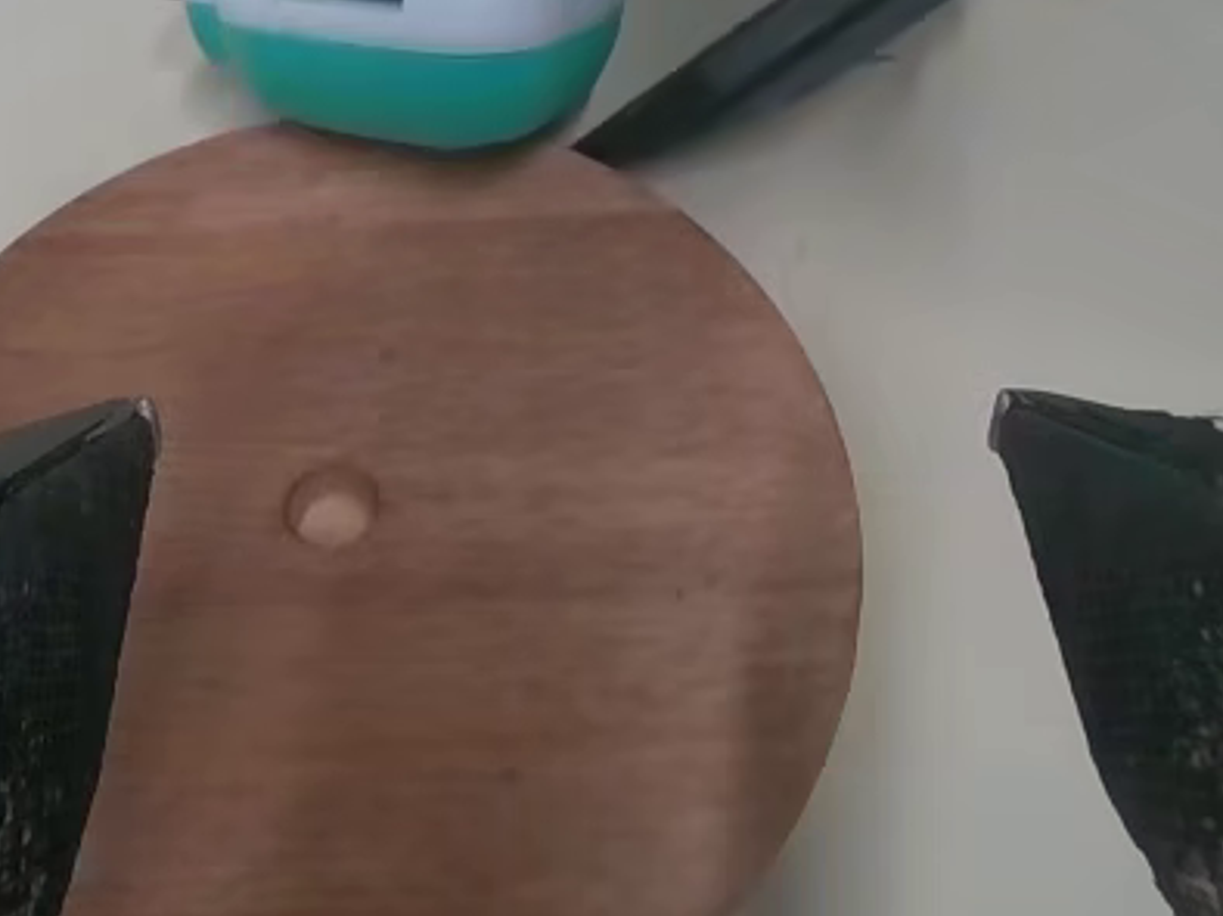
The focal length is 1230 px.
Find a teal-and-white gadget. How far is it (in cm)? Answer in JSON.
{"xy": [401, 7], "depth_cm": 18.5}
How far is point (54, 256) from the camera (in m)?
0.193
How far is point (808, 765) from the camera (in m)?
0.144
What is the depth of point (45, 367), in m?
0.182
